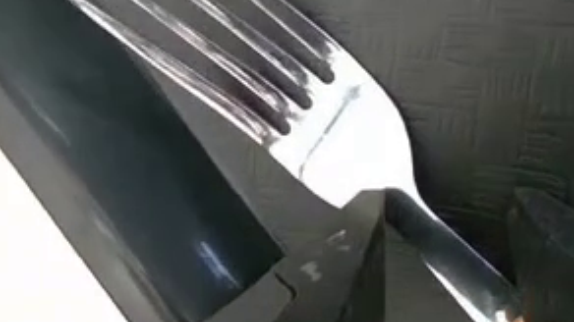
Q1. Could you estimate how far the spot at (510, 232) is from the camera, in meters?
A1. 0.103 meters

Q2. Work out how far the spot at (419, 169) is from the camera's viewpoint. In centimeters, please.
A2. 11.5 centimeters

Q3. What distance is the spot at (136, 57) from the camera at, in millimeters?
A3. 135 millimeters

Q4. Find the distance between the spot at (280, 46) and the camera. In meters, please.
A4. 0.121 meters

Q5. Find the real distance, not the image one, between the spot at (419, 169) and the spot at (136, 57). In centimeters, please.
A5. 6.2 centimeters

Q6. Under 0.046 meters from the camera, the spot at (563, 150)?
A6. no

